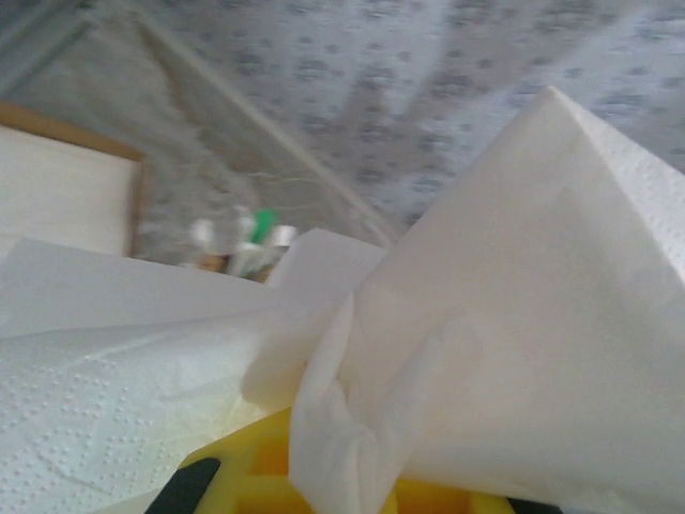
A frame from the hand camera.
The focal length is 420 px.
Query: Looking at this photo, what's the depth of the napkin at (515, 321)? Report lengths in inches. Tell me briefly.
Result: Somewhere near 2.9 inches.
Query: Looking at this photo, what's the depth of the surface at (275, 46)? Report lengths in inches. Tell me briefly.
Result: Somewhere near 20.2 inches.
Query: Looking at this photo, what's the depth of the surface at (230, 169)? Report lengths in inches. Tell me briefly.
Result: Somewhere near 21.3 inches.
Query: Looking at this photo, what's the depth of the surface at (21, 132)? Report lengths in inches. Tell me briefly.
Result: Somewhere near 14.9 inches.
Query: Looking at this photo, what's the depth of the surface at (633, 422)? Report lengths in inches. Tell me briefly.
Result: Somewhere near 2.4 inches.
